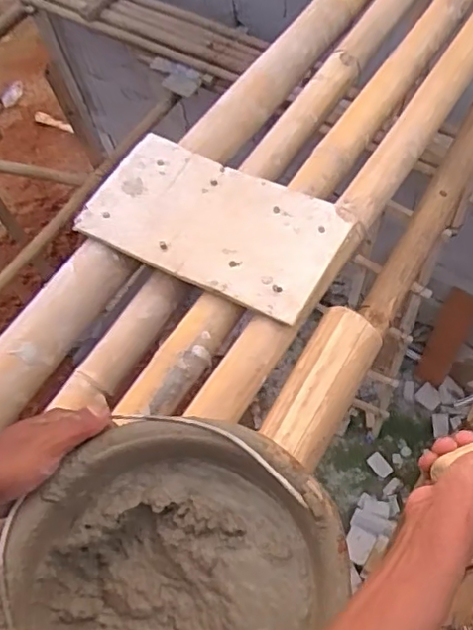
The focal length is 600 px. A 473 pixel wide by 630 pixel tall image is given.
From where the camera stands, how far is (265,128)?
0.939 m

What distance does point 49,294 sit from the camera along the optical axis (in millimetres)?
750

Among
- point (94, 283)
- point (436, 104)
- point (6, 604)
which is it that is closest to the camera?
point (6, 604)

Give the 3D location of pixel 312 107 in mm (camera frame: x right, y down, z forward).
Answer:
(120, -300, 913)

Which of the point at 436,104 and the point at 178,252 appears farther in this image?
the point at 436,104

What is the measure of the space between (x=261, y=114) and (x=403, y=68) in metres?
0.218

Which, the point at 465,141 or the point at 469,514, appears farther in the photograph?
the point at 465,141

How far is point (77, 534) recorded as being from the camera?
47.0 centimetres

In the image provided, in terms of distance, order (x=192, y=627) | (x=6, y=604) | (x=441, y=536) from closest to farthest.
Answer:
(x=441, y=536), (x=6, y=604), (x=192, y=627)

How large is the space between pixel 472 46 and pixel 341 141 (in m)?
0.264

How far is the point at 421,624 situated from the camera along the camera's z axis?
301 mm

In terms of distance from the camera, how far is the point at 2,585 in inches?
16.63

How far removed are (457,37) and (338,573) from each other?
0.825 meters

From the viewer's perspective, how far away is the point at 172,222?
2.553ft

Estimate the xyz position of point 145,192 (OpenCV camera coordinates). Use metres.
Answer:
(-0.107, -0.149, 0.804)

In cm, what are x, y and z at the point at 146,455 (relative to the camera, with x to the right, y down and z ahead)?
(-7.0, 11.5, 48.6)

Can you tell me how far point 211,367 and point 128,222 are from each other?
0.218 metres

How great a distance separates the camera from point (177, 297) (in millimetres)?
761

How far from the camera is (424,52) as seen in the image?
0.924 metres

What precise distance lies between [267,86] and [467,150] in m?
0.352

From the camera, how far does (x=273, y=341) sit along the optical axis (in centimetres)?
68.3

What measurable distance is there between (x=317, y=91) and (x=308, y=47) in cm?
8.6

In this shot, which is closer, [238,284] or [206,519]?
[206,519]
